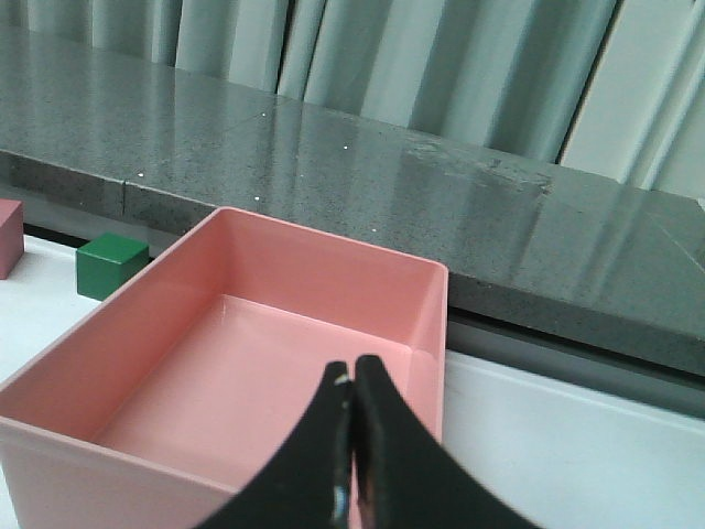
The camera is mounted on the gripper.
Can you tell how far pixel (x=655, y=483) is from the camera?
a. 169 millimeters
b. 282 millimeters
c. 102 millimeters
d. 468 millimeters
d
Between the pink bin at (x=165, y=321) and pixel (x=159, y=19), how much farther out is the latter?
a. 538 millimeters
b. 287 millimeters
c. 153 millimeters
a
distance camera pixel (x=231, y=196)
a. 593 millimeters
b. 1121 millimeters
a
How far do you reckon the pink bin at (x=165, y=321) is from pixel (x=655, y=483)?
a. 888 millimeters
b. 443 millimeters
b
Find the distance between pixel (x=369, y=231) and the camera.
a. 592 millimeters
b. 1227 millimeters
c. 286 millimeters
a
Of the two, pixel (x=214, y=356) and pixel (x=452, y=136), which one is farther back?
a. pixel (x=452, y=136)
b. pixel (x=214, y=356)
a
